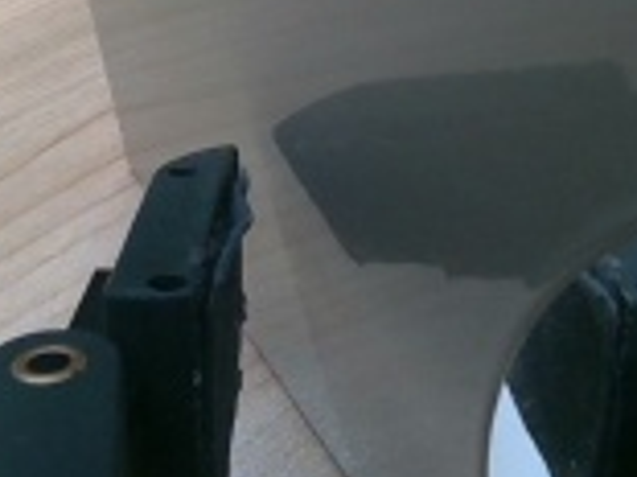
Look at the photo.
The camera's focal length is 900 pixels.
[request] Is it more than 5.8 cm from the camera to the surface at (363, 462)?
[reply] yes
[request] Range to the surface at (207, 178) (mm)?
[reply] 97 mm or so.
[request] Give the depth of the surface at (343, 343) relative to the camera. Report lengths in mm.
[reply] It's about 103 mm away.
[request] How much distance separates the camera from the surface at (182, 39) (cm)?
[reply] 11.5 cm.
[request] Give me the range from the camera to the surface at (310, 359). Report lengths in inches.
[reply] Estimated at 4.7 in.
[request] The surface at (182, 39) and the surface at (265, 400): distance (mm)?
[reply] That's roughly 61 mm.
